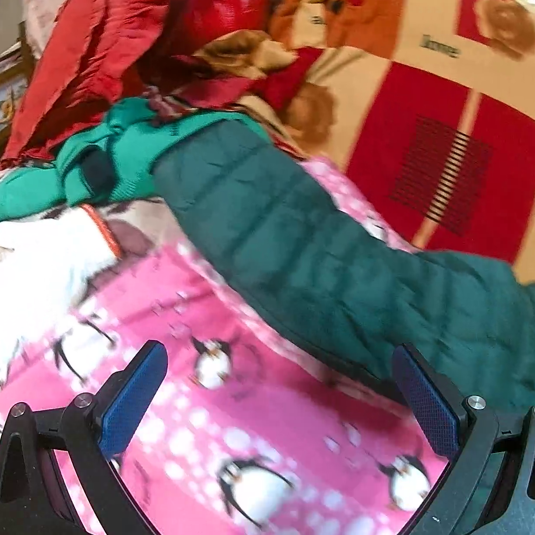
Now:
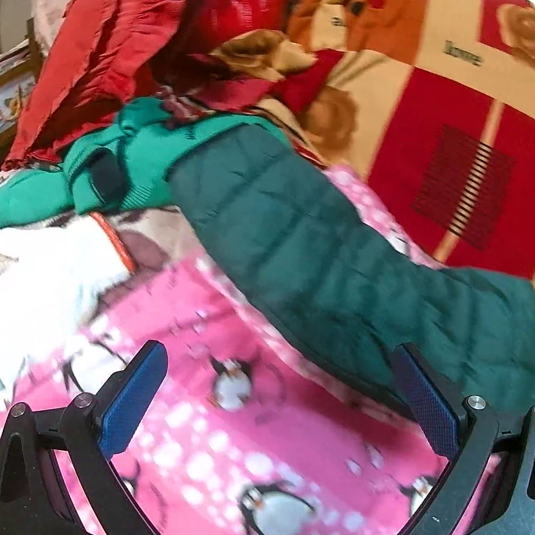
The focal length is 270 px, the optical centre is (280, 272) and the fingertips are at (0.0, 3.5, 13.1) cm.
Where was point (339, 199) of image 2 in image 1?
[315, 188]
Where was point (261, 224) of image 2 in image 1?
[239, 211]
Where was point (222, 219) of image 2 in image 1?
[201, 207]
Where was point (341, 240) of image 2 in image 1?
[315, 226]
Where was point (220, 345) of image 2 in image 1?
[200, 325]
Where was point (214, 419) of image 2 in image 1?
[195, 397]
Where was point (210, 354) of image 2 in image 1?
[191, 334]
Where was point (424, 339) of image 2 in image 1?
[398, 319]
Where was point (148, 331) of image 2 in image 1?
[133, 310]
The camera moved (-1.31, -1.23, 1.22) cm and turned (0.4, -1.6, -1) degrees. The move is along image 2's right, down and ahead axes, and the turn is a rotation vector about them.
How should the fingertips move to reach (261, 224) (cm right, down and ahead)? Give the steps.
Same point in image 1: (239, 211)
Lens distortion: too large to triangulate
Depth by eye ≈ 19.7 cm
Right of the camera = (x - centre x) * depth / focal length = (261 - 280) * 19.7 / 270 = -1.4 cm
Down from the camera = (y - centre y) * depth / focal length = (224 - 272) * 19.7 / 270 = -3.5 cm
From the fingertips = (right, down, depth) - fingertips = (-1.4, -3.5, 19.7) - (0.0, 3.5, 13.1) = (-1.4, -7.0, 6.6) cm
Would the fingertips close on that exact spot? no
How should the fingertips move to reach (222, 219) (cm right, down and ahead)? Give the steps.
Same point in image 1: (201, 207)
Lens distortion: too large to triangulate
Depth by eye ≈ 19.0 cm
Right of the camera = (x - centre x) * depth / focal length = (222 - 280) * 19.0 / 270 = -4.1 cm
Down from the camera = (y - centre y) * depth / focal length = (219 - 272) * 19.0 / 270 = -3.7 cm
From the fingertips = (right, down, depth) - fingertips = (-4.1, -3.7, 19.0) - (0.0, 3.5, 13.1) = (-4.1, -7.2, 5.9) cm
Would the fingertips close on that exact spot? no
